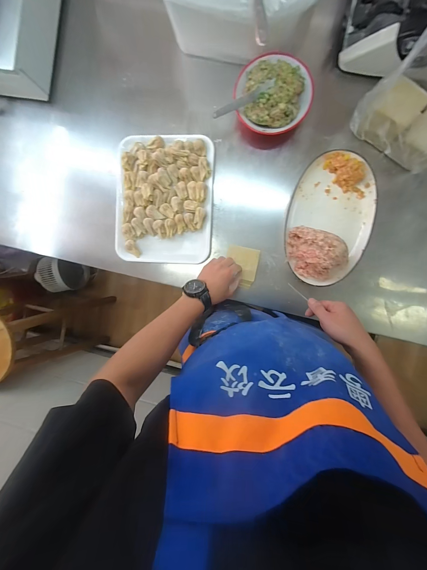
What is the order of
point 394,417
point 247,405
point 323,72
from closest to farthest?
1. point 247,405
2. point 394,417
3. point 323,72

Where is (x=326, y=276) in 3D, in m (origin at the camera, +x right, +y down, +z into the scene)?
(0.262, -0.020, 0.554)

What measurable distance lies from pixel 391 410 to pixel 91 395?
42.2cm

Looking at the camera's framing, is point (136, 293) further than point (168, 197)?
Yes

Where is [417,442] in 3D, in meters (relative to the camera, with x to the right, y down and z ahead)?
(0.286, 0.221, 0.335)

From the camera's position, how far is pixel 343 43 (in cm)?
54.9

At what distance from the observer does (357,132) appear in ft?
1.811

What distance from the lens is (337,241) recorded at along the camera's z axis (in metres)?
0.525

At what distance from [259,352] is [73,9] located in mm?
973

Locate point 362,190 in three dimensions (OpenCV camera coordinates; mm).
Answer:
(357, -226, 573)

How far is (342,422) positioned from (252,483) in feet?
0.297

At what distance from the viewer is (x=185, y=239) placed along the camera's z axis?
62.6cm

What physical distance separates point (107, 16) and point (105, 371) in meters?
0.953

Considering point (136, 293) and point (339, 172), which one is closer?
point (339, 172)

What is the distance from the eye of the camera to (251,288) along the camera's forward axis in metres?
0.636

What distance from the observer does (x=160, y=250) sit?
63.9 centimetres

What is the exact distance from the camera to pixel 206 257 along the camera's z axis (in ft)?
2.073

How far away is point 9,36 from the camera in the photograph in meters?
0.533

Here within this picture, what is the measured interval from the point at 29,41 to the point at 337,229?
86.4 centimetres

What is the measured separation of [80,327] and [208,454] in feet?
4.855

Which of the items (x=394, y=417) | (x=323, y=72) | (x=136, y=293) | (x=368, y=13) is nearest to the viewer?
(x=394, y=417)

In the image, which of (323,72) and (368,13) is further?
(323,72)

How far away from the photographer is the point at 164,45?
0.761 metres
